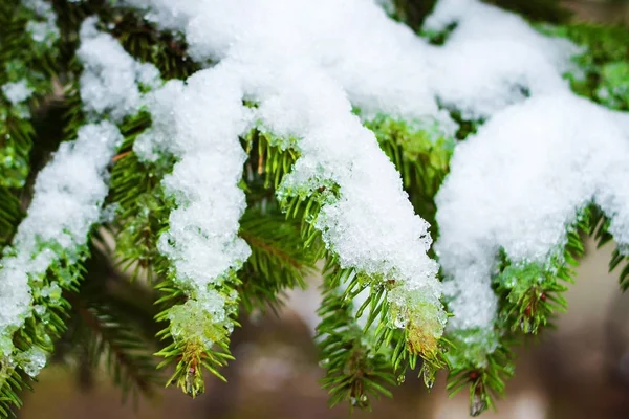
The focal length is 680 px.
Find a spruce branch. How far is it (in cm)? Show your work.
Pixel: (272, 259)
Edge pixels: (269, 306), (276, 210)
Span in pixels = √((276 - 269)² + (306 - 210)²) = 96 px
Actual span ≈ 5.8 cm
Distance from the camera = focal length × actual span / span in pixels = 680 × 5.8 / 96 = 41.1 cm
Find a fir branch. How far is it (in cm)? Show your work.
Pixel: (349, 354)
Edge pixels: (328, 269), (368, 409)
Span in pixels = √((368 - 328)² + (409 - 269)²) = 146 px
Actual span ≈ 8.2 cm
Distance from the camera = focal length × actual span / span in pixels = 680 × 8.2 / 146 = 38.2 cm
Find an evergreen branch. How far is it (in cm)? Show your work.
Pixel: (137, 202)
Edge pixels: (135, 116), (137, 273)
Span in pixels = √((137 - 135)² + (273 - 116)²) = 157 px
Actual span ≈ 9.1 cm
Distance from the camera = focal length × actual span / span in pixels = 680 × 9.1 / 157 = 39.4 cm
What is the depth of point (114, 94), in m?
0.412
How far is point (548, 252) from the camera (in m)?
0.376
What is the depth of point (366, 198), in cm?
34.7
